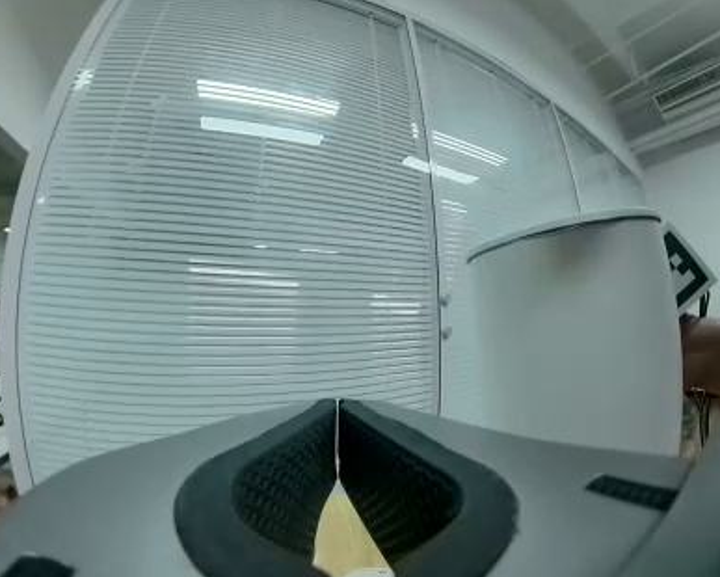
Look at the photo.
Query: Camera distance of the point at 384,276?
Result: 80.2 cm
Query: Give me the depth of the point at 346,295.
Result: 75.0 cm
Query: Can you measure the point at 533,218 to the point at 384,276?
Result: 84.4 cm
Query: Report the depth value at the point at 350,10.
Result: 85.0 cm
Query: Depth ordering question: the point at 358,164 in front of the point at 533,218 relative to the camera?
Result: yep
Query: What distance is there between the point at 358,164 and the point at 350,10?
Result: 78.4 cm
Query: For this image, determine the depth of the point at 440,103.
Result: 97.2 cm
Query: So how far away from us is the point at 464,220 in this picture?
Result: 95.2 cm
